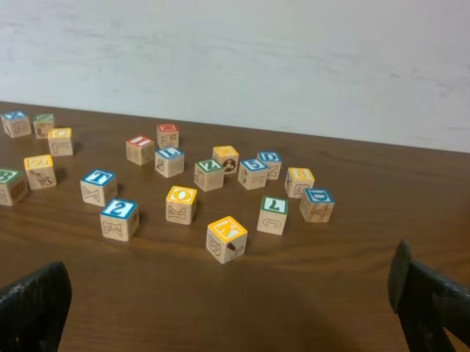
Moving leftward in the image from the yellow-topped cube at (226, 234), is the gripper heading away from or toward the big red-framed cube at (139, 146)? Toward
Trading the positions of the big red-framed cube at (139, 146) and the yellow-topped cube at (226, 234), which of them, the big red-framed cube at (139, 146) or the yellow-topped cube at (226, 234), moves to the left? The yellow-topped cube
